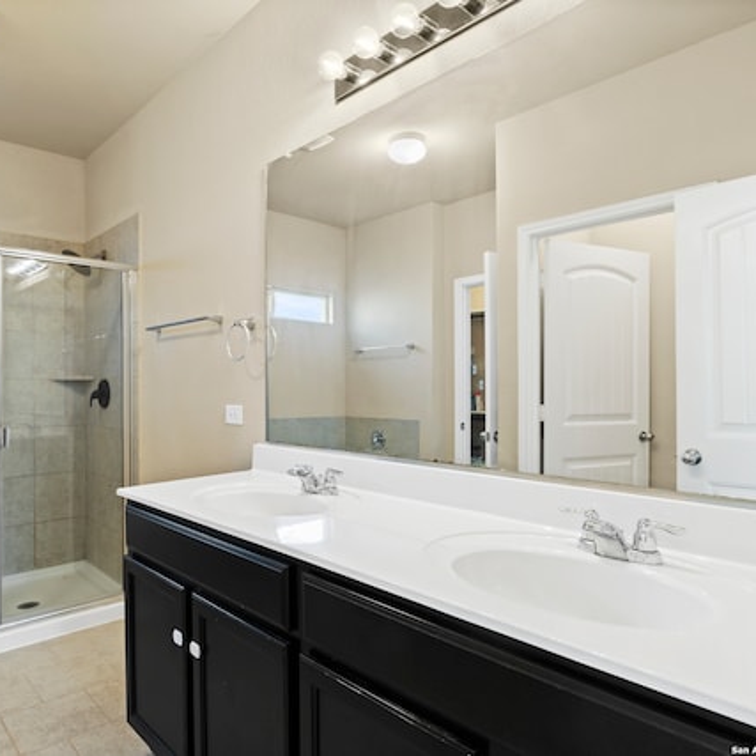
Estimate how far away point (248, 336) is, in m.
2.376
